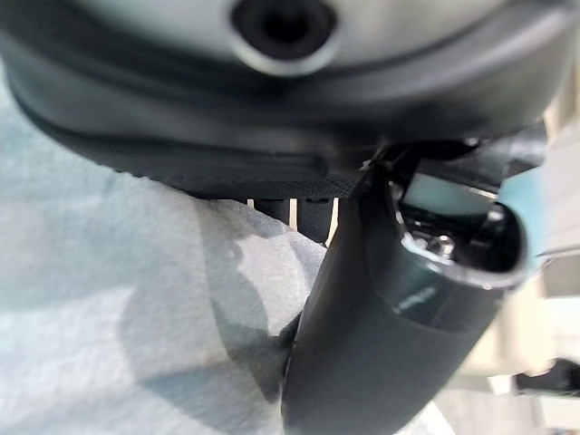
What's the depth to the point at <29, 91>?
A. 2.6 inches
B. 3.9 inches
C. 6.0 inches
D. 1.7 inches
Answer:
A
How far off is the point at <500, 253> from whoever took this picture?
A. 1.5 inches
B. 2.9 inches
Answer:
B
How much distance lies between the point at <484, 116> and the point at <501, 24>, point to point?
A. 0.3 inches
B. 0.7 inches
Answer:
B
